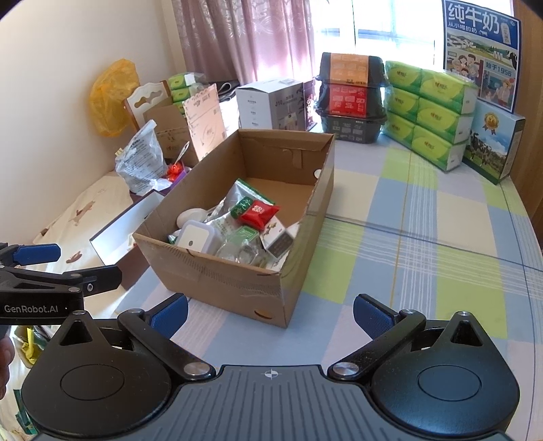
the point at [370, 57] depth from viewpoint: 0.493 meters
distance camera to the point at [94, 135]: 1.264 meters
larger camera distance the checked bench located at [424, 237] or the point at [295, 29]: the point at [295, 29]
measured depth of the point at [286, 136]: 0.483 meters
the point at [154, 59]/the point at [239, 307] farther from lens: the point at [154, 59]
